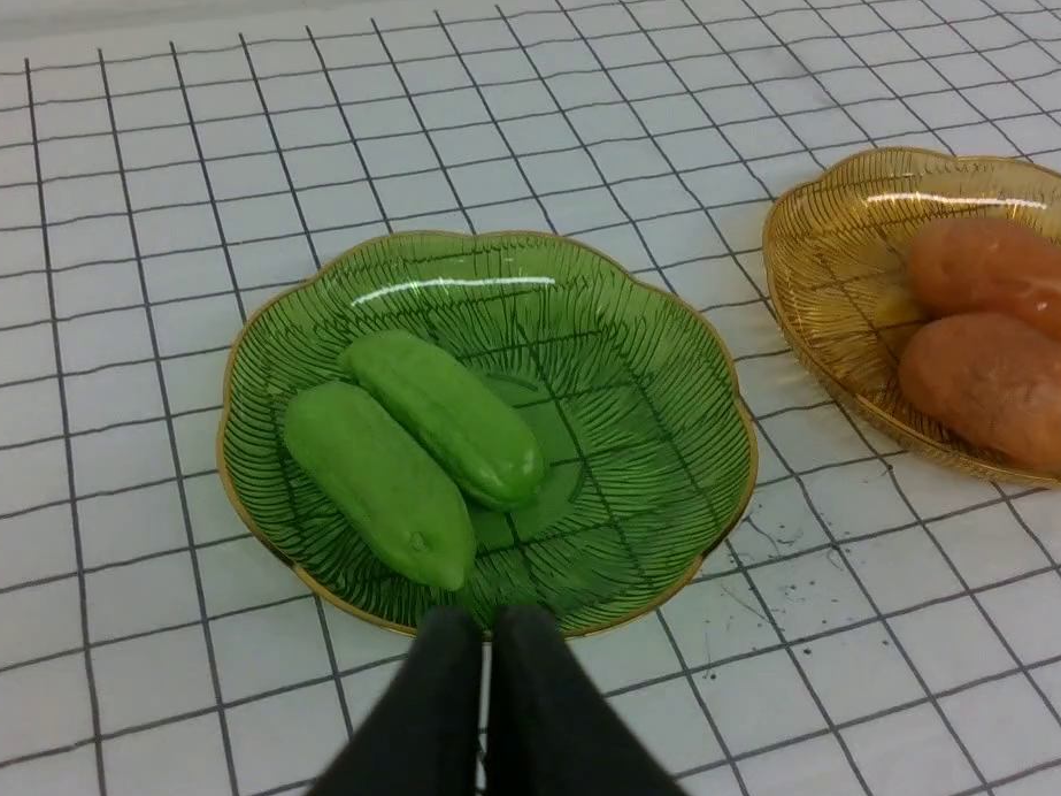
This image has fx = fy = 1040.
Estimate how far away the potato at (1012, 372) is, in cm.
49.6
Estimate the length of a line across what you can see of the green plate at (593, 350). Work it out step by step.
Physical size ≈ 24.7 cm
Edge pixels: (220, 429), (753, 436)
Size in the image = √((753 - 220)² + (436 - 429)²) = 533 px
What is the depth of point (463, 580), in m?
0.43
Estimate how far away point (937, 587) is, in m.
0.48
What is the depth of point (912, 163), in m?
0.62
